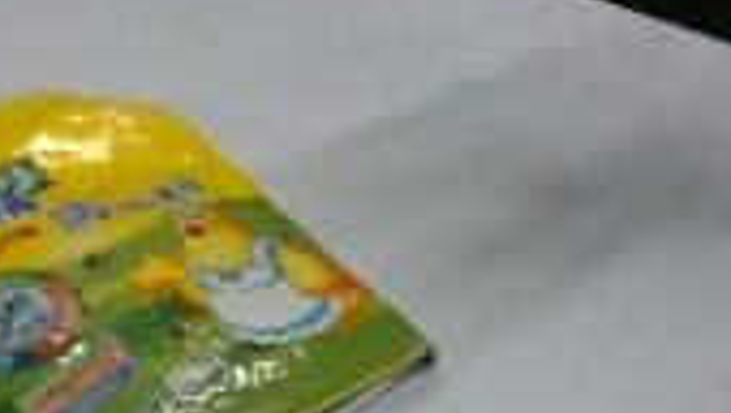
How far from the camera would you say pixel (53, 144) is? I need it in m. Estimated at 0.357 m.
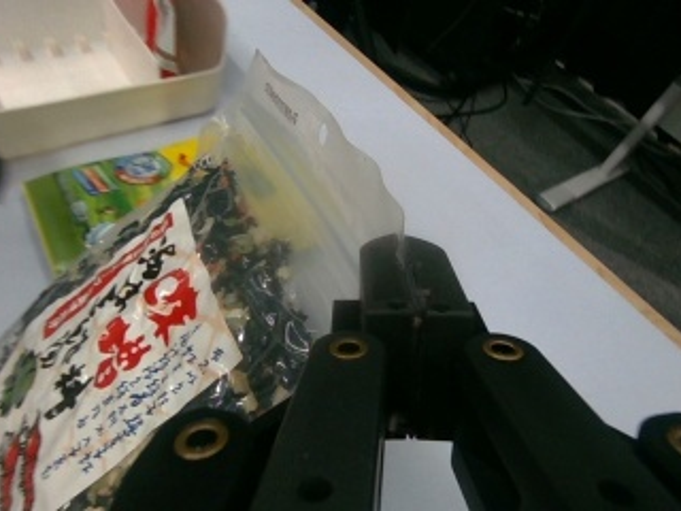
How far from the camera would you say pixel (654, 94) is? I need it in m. Estimated at 1.773 m.
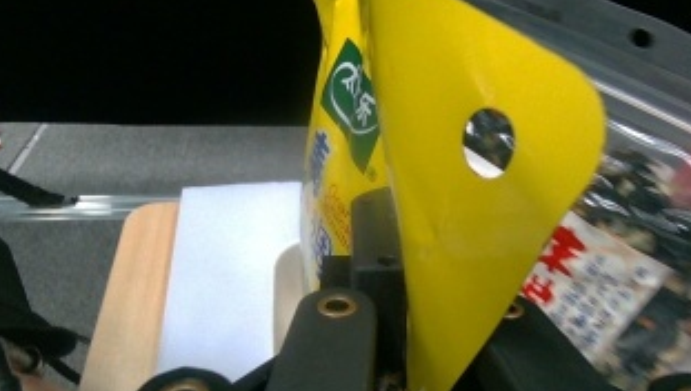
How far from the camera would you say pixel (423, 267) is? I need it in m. Estimated at 0.072 m.
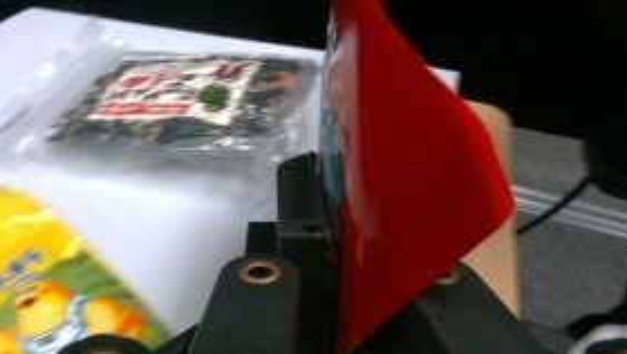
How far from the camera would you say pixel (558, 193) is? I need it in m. Estimated at 1.233 m.
